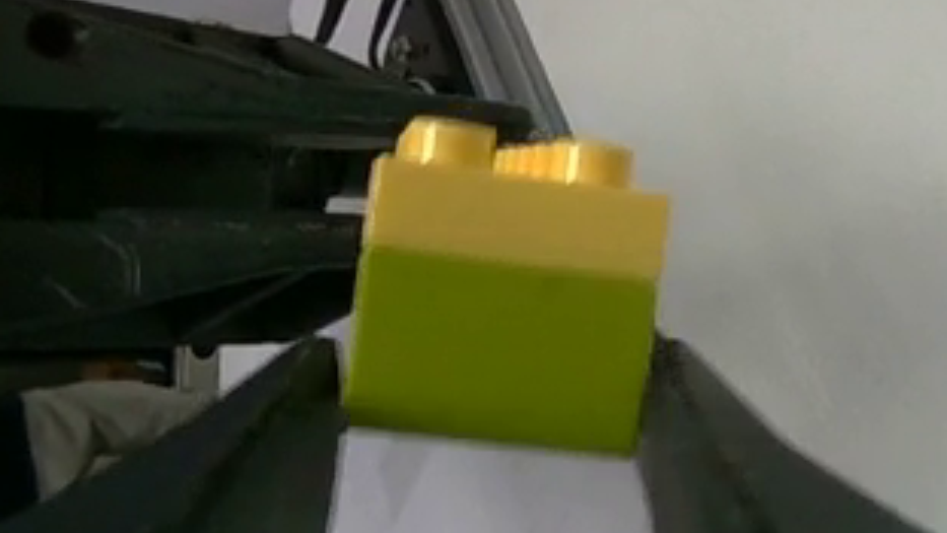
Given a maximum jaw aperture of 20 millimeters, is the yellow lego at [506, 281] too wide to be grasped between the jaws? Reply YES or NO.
YES
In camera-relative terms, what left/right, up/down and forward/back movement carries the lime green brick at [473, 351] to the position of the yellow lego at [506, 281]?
4 millimeters to the right, 7 millimeters up, 1 millimeter back
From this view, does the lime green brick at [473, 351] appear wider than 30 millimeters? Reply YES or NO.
NO
